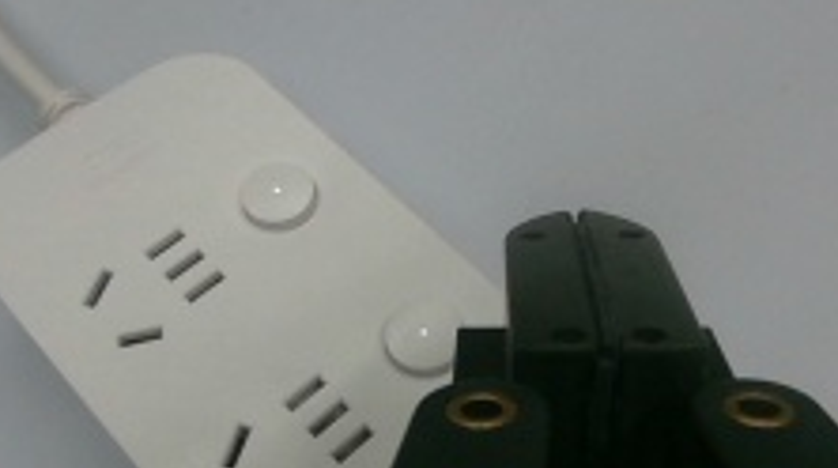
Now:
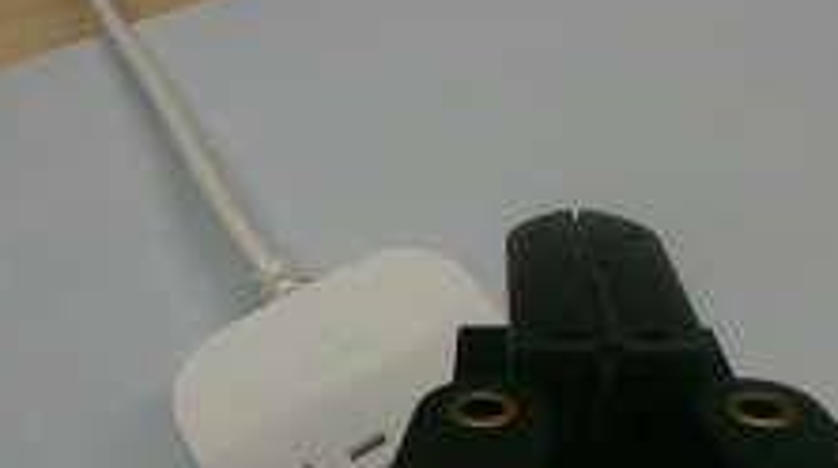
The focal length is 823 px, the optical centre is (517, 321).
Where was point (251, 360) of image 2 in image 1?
[36, 184]
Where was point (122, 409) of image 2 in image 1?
out of view
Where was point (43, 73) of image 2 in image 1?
out of view
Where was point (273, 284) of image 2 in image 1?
[59, 114]
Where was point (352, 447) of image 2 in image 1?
[151, 249]
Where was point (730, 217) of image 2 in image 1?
[551, 2]
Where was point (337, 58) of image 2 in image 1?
out of view
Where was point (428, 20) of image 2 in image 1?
out of view
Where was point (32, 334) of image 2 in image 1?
out of view
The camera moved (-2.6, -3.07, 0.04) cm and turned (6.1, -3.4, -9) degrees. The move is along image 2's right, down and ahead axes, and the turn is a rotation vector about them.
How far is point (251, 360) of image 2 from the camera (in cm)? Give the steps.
Match in image 1: (36, 184)
Lens distortion: small
With the camera's turn undone = (36, 184) rotated by (-6.1, 3.4, 9) degrees = (125, 209)
Parallax in y = 209 - 360 = -151 px
Pixels from centre = 209 - 321 = -112 px
Depth = (focal length * move down - pixels from centre * move ahead) / parallax = (823 * (-3.07) - (-112) * 0.04) / (-151) = (-2526.61 - (-4.48)) / (-151) = -2522.13 / (-151) = 16.7 cm
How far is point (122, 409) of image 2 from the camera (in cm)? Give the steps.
Match in image 1: out of view, so can't triangulate
Depth by eye ~ 19.0 cm
